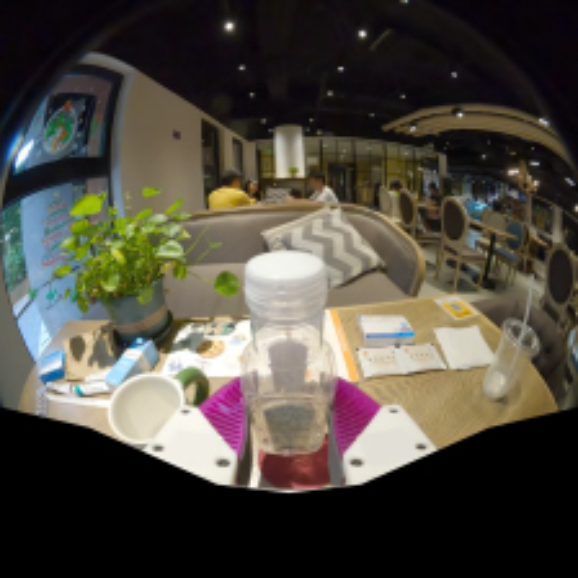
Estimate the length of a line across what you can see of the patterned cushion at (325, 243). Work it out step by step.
True size ≈ 36.5 cm
Edges: (308, 223), (353, 277)
Size in the image = √((353 − 308)² + (277 − 223)²) = 70 px
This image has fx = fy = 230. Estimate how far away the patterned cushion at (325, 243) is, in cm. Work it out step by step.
Depth = focal length × true size ÷ size in the image = 230 × 36.5 ÷ 70 = 119.9 cm
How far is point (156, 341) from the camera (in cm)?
36.0
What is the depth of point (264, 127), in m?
4.446
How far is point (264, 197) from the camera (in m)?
3.806
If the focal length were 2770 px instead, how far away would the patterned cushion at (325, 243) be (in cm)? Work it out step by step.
Depth = focal length × true size ÷ size in the image = 2770 × 36.5 ÷ 70 = 1444.4 cm
